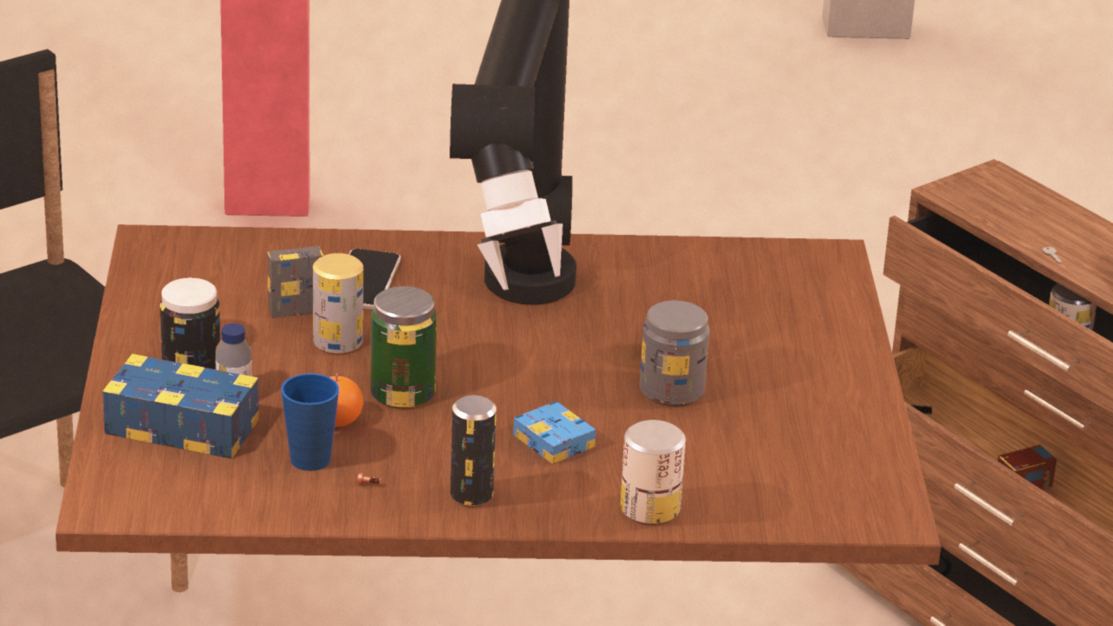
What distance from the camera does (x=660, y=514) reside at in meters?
3.519

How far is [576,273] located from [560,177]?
155mm

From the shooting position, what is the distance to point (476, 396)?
3514 millimetres

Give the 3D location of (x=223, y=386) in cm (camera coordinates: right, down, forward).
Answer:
(-41.9, 9.3, 363.8)

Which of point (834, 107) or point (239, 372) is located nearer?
point (239, 372)

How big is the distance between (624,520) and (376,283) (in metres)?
0.634

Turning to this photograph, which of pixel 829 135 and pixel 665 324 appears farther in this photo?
pixel 829 135

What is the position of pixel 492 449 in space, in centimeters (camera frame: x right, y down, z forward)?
(-7.8, 16.7, 351.7)

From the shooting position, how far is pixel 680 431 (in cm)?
351.0

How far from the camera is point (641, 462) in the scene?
3.483 metres

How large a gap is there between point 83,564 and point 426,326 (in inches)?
58.79

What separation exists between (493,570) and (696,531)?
1506 mm

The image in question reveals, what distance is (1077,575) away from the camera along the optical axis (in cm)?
454.8

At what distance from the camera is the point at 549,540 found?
3495mm

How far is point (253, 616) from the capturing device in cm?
484.9

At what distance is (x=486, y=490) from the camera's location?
3.539 meters

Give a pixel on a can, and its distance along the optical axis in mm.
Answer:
(473, 450), 3500 mm

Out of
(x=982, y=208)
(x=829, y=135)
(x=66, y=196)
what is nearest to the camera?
(x=982, y=208)
